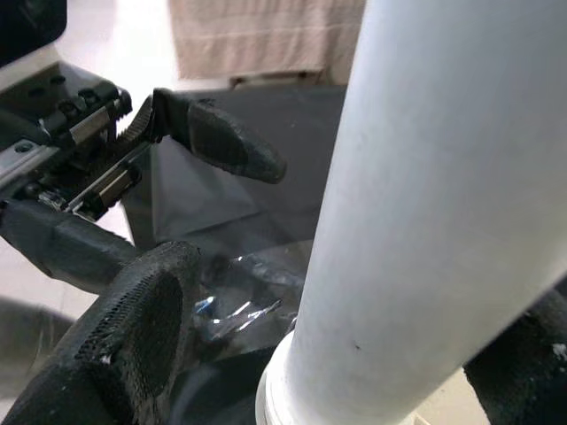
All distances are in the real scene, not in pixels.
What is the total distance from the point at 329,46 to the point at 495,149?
0.95 meters

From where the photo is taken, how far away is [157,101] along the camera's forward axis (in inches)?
7.06

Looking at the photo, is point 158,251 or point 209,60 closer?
point 158,251

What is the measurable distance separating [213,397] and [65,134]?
0.461 feet

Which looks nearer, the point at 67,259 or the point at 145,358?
the point at 145,358

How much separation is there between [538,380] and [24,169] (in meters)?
0.15

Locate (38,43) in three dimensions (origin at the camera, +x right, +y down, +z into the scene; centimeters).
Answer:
(-8.6, -5.8, 12.6)

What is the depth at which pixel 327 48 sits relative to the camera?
90.0 cm

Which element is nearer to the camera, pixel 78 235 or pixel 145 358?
pixel 145 358

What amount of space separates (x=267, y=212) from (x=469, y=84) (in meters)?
0.25

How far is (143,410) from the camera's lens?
0.215 ft

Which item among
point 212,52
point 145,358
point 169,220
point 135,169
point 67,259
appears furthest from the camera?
point 212,52

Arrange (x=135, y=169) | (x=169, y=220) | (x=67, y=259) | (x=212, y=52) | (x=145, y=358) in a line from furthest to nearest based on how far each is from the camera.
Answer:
1. (x=212, y=52)
2. (x=169, y=220)
3. (x=135, y=169)
4. (x=67, y=259)
5. (x=145, y=358)

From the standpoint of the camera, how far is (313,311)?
7.5 centimetres

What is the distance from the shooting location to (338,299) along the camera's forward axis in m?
0.07

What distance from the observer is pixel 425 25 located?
43 millimetres

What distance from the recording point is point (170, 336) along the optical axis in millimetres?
79

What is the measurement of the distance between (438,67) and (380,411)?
76 mm

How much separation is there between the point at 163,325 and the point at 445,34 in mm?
72

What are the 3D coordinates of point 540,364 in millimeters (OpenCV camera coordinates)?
(43, 26, 61)

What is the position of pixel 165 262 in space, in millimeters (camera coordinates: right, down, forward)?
(-27, 12, 81)

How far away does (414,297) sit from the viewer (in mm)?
60

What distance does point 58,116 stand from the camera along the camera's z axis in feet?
0.42
